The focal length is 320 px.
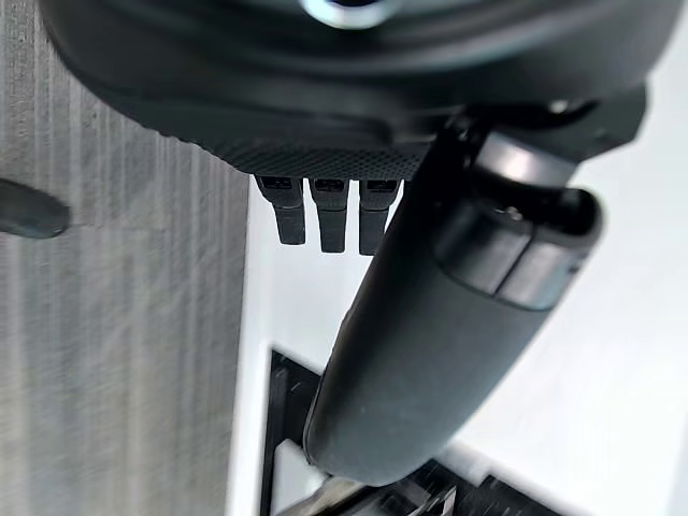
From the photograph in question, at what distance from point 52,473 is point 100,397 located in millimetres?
135

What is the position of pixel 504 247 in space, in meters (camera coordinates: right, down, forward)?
(0.018, -0.003, 0.039)

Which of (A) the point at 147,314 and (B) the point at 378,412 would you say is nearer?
(B) the point at 378,412

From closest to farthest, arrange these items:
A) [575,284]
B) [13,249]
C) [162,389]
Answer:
[575,284] → [13,249] → [162,389]

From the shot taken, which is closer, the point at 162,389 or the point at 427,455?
the point at 427,455

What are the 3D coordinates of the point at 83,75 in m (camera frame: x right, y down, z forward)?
(-0.038, -0.027, 0.043)

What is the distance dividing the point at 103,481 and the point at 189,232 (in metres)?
0.466

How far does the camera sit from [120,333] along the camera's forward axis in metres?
0.553

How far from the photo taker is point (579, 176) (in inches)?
9.96

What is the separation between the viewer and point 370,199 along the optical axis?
0.128 metres

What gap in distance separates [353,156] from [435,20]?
0.148 ft

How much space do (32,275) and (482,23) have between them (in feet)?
2.175

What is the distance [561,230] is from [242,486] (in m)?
0.904

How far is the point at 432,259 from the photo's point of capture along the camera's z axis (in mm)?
41

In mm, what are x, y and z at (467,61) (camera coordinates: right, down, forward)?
(13, -25, 38)

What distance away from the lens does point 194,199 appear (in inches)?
24.29

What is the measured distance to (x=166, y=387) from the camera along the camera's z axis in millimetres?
613

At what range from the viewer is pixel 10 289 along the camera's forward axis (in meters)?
0.452

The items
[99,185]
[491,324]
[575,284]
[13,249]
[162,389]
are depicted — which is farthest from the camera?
[162,389]

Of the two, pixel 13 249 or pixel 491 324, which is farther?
pixel 13 249

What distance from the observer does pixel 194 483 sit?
66.8 centimetres

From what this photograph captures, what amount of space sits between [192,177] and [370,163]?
0.639m

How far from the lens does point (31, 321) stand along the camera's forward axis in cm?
46.9
